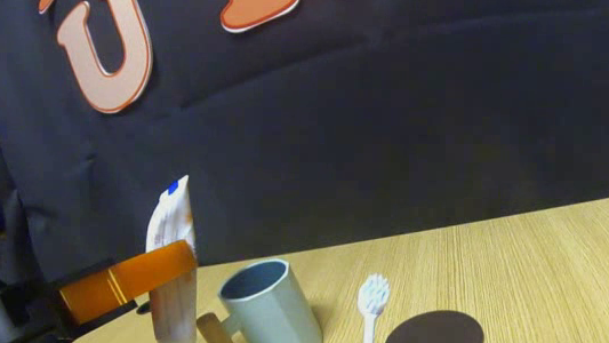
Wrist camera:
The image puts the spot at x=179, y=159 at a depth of 616 mm.
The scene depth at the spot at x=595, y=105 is 349 mm.
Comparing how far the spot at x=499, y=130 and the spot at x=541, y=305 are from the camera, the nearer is the spot at x=541, y=305.
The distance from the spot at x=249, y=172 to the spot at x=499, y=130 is 372 mm.
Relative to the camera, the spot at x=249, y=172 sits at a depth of 578 mm.
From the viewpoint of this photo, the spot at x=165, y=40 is 522 mm away.
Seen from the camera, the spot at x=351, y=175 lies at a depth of 518 mm.
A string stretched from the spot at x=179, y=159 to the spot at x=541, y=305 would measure 581 mm.
